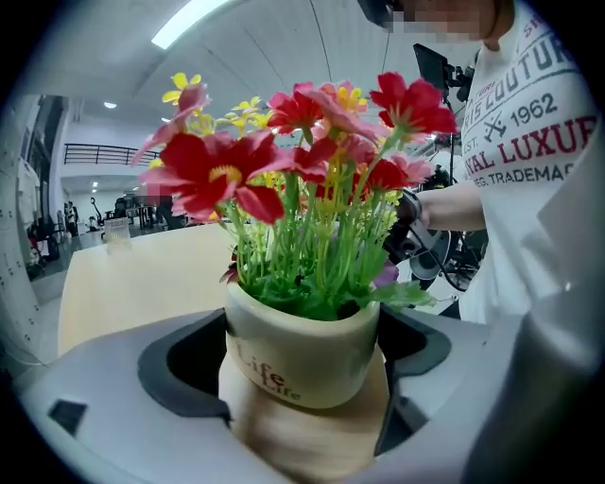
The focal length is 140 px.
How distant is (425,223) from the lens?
207 mm

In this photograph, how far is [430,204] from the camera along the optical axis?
0.204 m

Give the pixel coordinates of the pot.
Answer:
[300,345]

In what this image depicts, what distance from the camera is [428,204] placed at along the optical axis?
20.3 cm

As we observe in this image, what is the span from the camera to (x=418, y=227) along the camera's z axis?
186 millimetres
